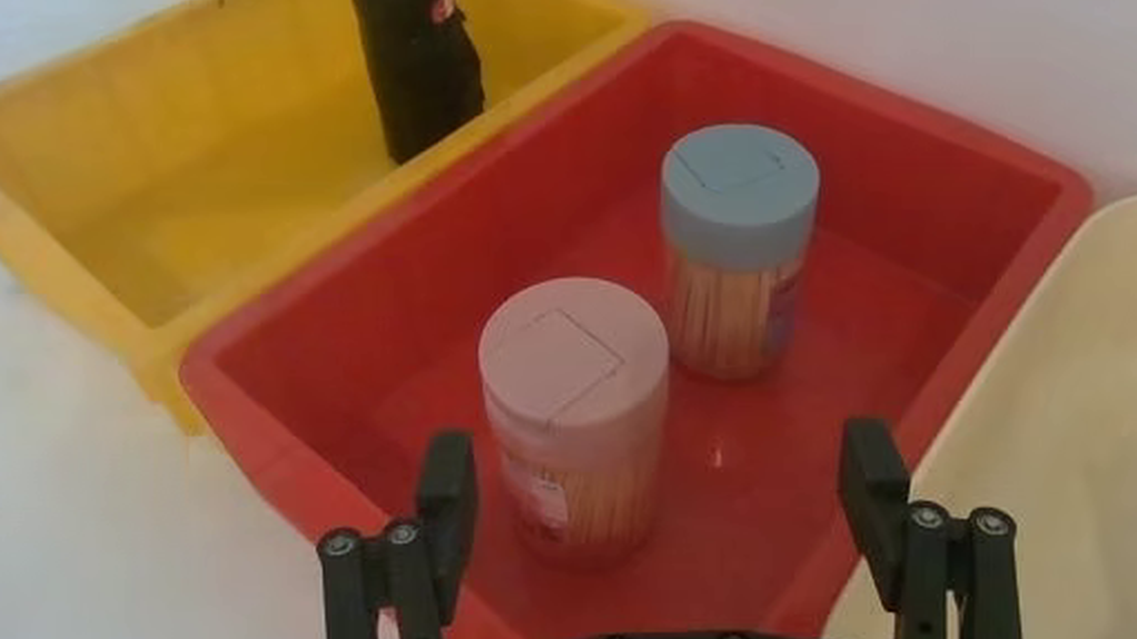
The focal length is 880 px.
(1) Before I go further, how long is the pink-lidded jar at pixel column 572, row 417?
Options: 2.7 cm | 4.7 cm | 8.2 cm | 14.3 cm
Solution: 8.2 cm
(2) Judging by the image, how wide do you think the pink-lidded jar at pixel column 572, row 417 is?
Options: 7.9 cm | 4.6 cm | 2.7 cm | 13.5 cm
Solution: 4.6 cm
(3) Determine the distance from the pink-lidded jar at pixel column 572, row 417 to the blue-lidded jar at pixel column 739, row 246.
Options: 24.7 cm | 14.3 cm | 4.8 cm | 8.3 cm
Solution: 8.3 cm
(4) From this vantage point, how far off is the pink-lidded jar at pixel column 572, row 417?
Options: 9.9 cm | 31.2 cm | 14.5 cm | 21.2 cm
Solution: 21.2 cm
